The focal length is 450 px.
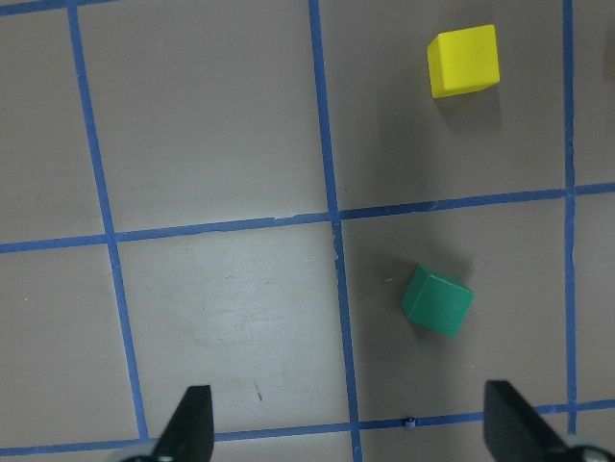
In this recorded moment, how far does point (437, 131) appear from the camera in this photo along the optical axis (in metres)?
0.448

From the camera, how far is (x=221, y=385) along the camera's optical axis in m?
0.497

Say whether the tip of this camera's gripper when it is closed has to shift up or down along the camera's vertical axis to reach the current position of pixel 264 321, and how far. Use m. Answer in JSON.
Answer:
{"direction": "down", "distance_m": 0.039}

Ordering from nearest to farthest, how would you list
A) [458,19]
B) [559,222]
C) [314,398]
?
[458,19]
[559,222]
[314,398]

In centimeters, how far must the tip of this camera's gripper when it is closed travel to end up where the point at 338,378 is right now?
34.8

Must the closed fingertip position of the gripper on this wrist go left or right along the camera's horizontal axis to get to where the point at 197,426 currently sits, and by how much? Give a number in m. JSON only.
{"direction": "left", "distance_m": 0.045}

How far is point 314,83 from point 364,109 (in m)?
0.056

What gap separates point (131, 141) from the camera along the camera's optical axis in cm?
45.8

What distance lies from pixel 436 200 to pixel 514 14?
19.2 centimetres

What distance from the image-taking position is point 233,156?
457mm

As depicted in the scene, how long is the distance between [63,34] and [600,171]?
55.6cm

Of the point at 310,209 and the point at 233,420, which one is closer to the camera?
the point at 310,209

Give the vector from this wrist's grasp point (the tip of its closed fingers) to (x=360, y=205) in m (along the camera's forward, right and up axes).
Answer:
(0.302, 0.040, 0.086)

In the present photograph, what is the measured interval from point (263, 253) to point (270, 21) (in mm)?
232

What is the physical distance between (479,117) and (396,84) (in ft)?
0.296

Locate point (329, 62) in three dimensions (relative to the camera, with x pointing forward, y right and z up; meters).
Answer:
(0.441, 0.019, 0.169)

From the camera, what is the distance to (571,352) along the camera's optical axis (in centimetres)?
48.0

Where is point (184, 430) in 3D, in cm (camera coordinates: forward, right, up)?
(11.8, -3.3, -5.2)

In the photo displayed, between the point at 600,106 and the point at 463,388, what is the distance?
32.3cm

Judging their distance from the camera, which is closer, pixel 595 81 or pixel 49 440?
pixel 595 81

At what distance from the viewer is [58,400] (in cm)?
50.5

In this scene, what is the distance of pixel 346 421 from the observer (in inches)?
19.67

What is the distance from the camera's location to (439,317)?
426 mm

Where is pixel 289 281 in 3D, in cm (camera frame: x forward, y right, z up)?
(47.6, -2.2, -5.2)

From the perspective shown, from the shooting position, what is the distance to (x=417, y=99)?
44.4cm

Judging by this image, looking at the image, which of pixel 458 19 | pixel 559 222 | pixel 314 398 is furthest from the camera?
pixel 314 398

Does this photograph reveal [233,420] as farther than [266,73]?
Yes
